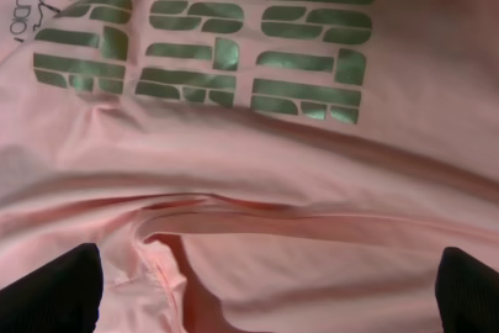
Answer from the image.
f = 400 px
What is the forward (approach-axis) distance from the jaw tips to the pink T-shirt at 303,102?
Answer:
About 5.7 inches.
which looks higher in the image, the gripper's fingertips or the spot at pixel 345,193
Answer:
In the image, the spot at pixel 345,193 appears higher than the gripper's fingertips.
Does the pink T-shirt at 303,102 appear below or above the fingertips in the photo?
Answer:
In the photo, the pink T-shirt at 303,102 is above the fingertips.
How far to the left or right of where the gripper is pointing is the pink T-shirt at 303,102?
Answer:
That's 0.8 inches to the right.
